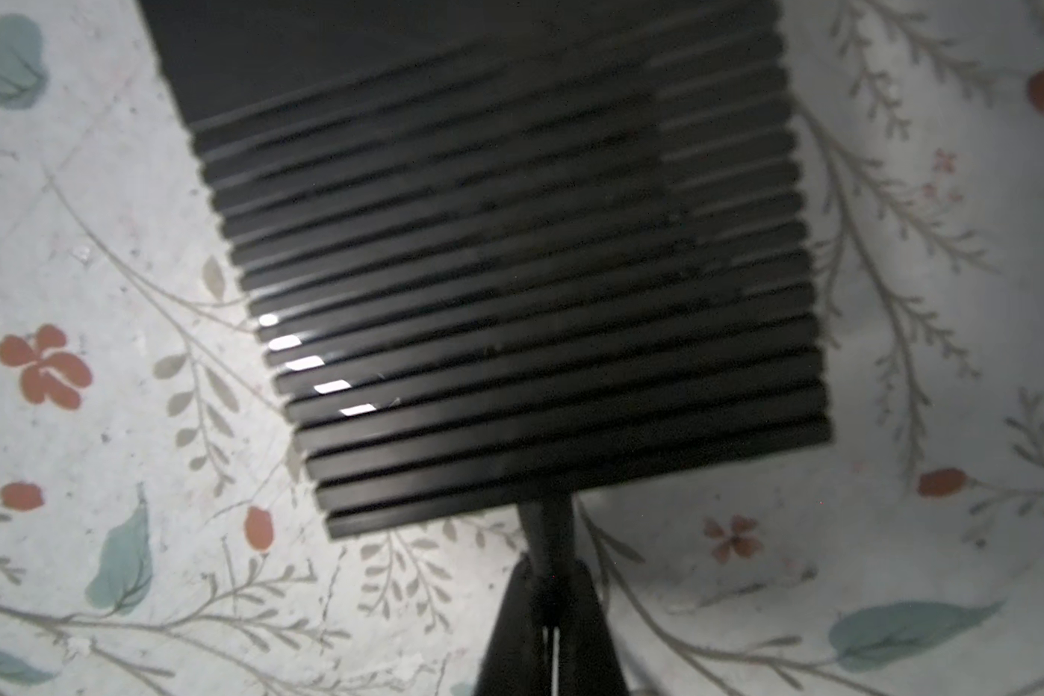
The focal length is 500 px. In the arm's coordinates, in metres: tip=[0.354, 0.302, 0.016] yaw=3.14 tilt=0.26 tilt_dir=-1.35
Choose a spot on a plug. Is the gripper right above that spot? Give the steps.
Plug: pixel (547, 532)
Where the gripper would land: (548, 570)
Gap right in the picture ≈ 0.000 m
Gap up in the picture ≈ 0.016 m
Picture right, in the arm's axes = (cos(yaw), sin(yaw)) = (cos(3.14), sin(3.14)) = (-1.000, 0.002)
Picture up, in the arm's axes = (-sin(yaw), cos(yaw)) = (-0.002, -1.000)
Move = gap right * picture right + gap up * picture up = 0.000 * (-1.000, 0.002) + 0.016 * (-0.002, -1.000) = (0.000, -0.016) m
New position = tip + move = (0.354, 0.302) + (0.000, -0.016) = (0.354, 0.286) m
Length of the move = sqrt(0.000^2 + (-0.016)^2) = 0.016 m
Lined up (within 0.02 m)? 0.016 < 0.02, so yes
